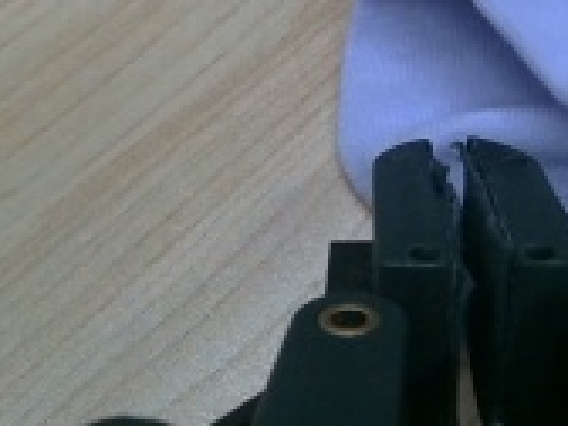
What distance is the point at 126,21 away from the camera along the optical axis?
134mm

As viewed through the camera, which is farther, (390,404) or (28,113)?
(28,113)

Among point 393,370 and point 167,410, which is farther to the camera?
point 167,410

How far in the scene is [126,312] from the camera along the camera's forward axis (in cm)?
11.2

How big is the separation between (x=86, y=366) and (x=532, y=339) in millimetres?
65

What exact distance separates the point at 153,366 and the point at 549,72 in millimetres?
67

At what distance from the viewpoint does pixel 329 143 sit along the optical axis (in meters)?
0.12

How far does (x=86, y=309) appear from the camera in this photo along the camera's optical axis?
112 mm

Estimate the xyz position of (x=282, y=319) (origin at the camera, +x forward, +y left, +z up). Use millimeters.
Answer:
(110, 0, -15)

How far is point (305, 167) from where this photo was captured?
0.12 metres

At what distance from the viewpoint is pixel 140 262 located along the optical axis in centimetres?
11.5

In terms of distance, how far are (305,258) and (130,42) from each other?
0.05 meters

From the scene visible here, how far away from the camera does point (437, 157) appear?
9.6 cm

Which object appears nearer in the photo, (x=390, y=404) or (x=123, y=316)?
(x=390, y=404)

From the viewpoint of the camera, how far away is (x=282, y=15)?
133 mm

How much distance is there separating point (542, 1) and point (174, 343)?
0.07m

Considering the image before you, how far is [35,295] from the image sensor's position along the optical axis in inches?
4.48

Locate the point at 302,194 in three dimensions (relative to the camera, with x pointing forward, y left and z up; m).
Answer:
(0.118, -0.003, 0.003)

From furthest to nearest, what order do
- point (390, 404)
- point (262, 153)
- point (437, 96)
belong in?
point (262, 153) → point (437, 96) → point (390, 404)

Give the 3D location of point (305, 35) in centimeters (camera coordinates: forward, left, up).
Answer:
(13.1, -0.4, 3.2)

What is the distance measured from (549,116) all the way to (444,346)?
1.55 inches

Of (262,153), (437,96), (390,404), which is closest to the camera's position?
(390,404)
